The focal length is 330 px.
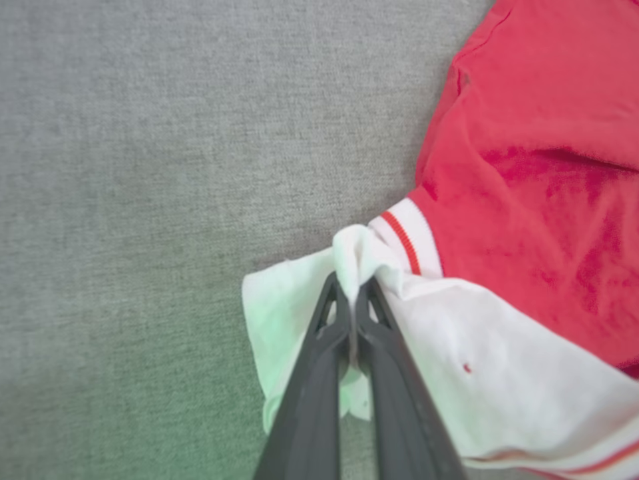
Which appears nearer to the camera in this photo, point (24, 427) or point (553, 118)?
point (24, 427)

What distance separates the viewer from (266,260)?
0.385 feet

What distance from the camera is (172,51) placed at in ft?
0.446

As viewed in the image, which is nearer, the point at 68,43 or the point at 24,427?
the point at 24,427

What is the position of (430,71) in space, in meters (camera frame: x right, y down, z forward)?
(0.052, -0.080, 0.146)

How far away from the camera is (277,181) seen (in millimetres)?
125

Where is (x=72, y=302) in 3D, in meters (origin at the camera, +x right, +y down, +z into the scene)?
(-0.078, 0.020, 0.108)

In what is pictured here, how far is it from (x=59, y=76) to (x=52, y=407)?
11.8 cm

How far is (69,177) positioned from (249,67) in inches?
3.11

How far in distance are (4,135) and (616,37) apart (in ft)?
1.019

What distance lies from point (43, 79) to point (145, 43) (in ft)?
0.132

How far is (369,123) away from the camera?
0.136 metres

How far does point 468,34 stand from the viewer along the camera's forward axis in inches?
6.04

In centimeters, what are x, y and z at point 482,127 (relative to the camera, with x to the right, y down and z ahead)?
(7.2, -5.0, 13.4)

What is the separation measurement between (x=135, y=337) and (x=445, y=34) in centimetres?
18.7

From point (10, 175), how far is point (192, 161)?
6.1 cm

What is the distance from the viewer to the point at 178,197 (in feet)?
0.392

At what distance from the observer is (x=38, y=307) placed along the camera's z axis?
107 millimetres

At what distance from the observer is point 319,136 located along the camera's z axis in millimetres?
132

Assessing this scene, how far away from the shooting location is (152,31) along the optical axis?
0.137m
